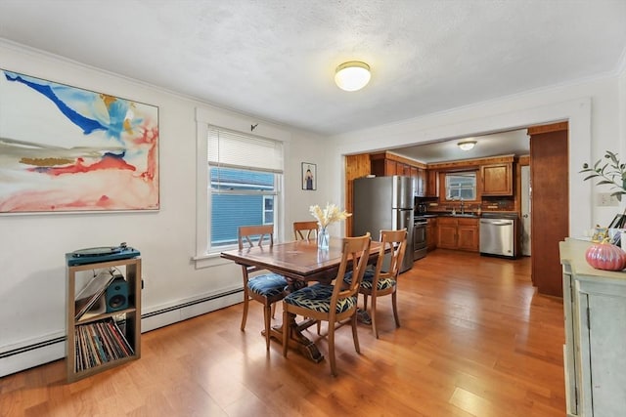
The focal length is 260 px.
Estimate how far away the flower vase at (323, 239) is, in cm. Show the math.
Edge pixels: (324, 226), (322, 250)
Physical span ~ 23.2 cm
Span in pixels = sqrt((324 - 322)**2 + (250 - 226)**2) = 24 px
Depth = focal length * physical span / span in pixels = 260 * 23.2 / 24 = 251.3 cm
